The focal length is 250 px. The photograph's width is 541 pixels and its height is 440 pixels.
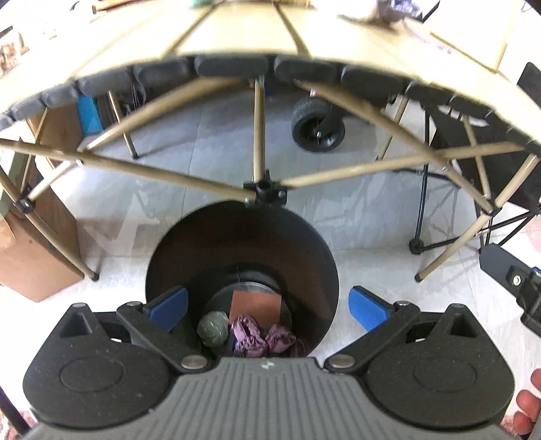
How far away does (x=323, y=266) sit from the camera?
0.31 metres

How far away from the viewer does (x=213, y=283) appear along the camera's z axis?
0.49 metres

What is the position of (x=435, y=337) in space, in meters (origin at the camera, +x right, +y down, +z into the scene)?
(0.052, 0.035, 0.061)

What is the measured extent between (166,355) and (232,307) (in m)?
0.45

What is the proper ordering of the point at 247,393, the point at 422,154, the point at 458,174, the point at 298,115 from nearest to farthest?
1. the point at 247,393
2. the point at 422,154
3. the point at 458,174
4. the point at 298,115

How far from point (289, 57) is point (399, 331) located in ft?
0.36

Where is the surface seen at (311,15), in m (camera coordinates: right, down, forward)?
(0.037, -0.180, 0.158)

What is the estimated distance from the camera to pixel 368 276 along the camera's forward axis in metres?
0.58

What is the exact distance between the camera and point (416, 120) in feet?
3.31

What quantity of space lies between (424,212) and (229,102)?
845 millimetres

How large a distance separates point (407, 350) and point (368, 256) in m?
0.59

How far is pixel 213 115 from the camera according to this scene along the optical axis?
2.906 feet

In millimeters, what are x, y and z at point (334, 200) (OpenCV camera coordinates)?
(184, -71, 694)

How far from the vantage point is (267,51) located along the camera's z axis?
0.284 feet

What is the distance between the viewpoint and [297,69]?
90 mm

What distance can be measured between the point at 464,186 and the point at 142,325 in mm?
363

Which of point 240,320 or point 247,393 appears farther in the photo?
point 240,320

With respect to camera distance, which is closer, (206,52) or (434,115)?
(206,52)

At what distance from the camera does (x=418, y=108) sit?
3.578ft

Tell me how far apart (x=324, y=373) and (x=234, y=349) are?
17.14 inches

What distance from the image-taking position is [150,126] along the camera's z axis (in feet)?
2.77

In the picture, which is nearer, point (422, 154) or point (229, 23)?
point (229, 23)

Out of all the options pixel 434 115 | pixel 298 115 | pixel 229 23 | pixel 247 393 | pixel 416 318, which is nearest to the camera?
pixel 247 393
